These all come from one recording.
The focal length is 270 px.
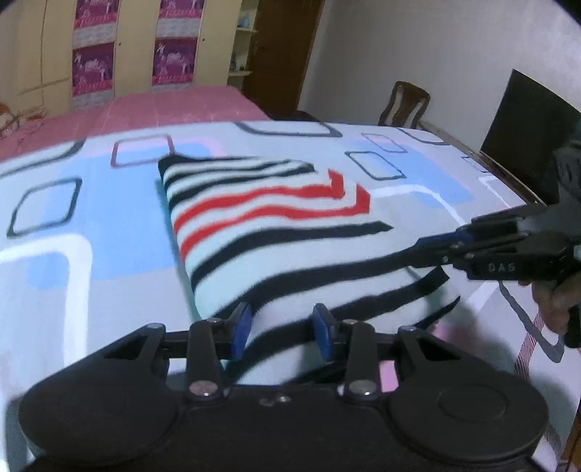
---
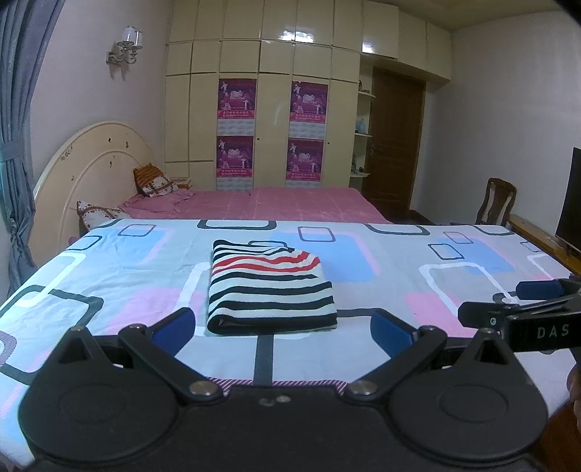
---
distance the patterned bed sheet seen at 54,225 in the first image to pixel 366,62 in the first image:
2.50 m
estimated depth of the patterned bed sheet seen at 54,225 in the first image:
0.21 m
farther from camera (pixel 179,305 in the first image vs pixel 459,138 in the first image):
pixel 459,138 in the first image
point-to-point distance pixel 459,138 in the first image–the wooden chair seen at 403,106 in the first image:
0.53 m
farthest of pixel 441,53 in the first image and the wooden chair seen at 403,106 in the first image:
the wooden chair seen at 403,106 in the first image
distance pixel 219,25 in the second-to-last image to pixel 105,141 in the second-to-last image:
2.12 m
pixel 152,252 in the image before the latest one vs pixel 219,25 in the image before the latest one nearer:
pixel 152,252 in the image before the latest one
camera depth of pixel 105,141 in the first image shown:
0.37 m
